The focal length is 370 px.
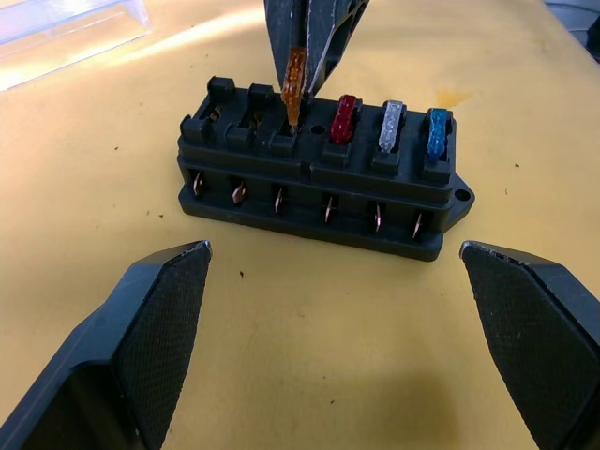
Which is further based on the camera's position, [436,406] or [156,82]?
[156,82]

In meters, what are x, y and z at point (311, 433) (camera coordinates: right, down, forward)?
(0.004, 0.054, 0.097)

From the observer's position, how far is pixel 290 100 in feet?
0.368

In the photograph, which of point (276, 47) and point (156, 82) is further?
point (156, 82)

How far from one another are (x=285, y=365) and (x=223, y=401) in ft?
0.064

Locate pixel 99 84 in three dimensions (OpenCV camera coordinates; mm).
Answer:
(-105, -76, 198)

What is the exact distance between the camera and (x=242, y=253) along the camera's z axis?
0.435ft

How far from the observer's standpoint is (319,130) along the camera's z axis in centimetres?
12.7

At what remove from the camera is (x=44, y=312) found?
122mm

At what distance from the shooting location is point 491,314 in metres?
0.086

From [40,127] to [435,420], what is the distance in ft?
0.671

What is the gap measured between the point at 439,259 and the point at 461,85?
0.335ft

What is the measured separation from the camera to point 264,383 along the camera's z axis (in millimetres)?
105

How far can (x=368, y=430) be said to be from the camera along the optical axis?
0.096 m

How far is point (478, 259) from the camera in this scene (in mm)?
93

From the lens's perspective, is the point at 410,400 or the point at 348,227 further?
the point at 348,227

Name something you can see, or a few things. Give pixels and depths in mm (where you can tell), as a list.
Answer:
- grey fuse (391, 127): 117 mm
- red fuse (346, 116): 119 mm
- blue fuse (438, 131): 114 mm
- orange fuse (292, 84): 109 mm
- clear cover (70, 32)

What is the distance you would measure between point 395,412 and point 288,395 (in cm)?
2.9
